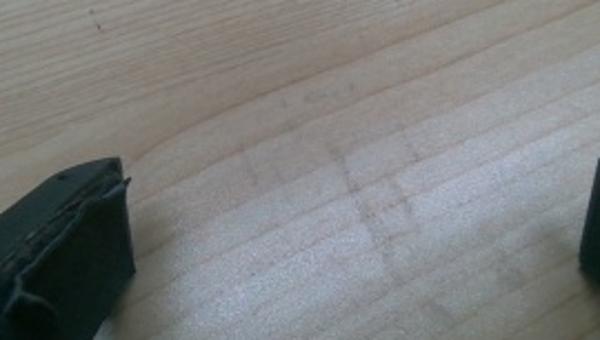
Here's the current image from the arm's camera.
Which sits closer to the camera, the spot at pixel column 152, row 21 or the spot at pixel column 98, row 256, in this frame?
spot at pixel column 98, row 256
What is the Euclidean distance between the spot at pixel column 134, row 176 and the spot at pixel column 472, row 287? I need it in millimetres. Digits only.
75
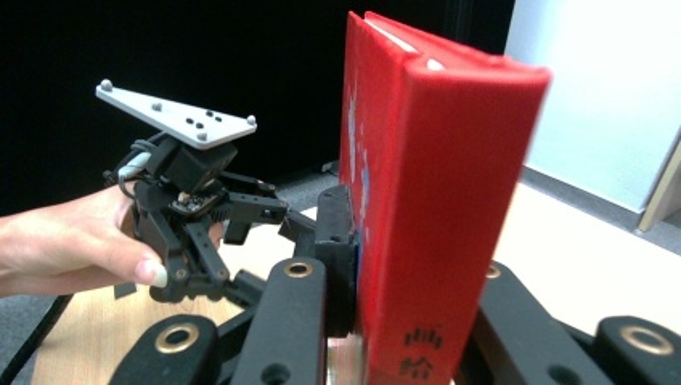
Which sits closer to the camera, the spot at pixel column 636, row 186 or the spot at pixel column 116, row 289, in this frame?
spot at pixel column 116, row 289
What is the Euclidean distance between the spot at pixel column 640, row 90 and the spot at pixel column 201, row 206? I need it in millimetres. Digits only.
1481
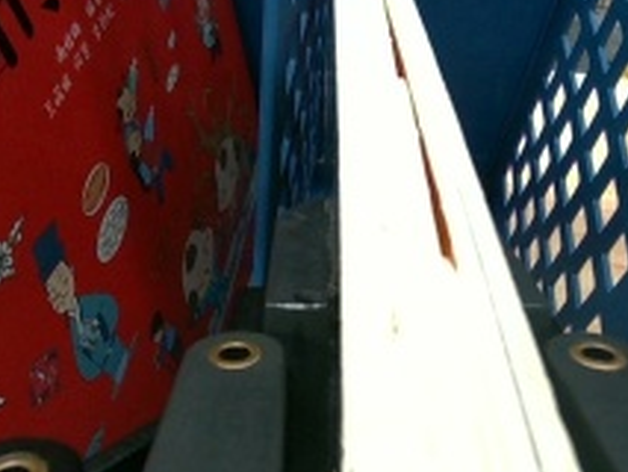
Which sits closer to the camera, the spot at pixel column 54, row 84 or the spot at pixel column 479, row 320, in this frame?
spot at pixel column 479, row 320
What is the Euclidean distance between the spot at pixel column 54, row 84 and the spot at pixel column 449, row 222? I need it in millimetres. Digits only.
81
